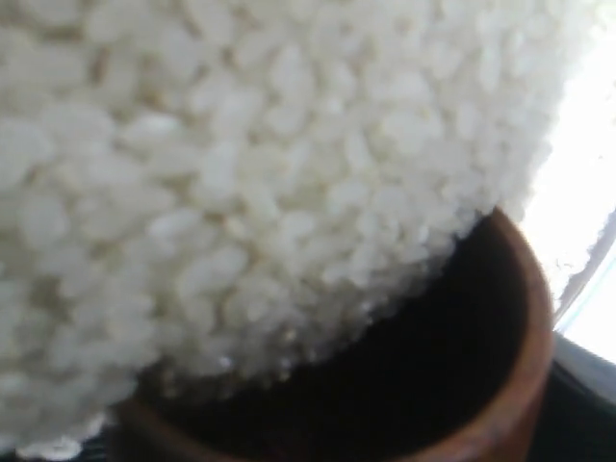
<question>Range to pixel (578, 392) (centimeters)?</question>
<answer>roughly 7.3cm</answer>
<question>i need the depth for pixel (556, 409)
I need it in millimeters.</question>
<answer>roughly 78mm</answer>
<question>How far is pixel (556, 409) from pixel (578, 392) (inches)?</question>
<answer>roughly 0.3in</answer>
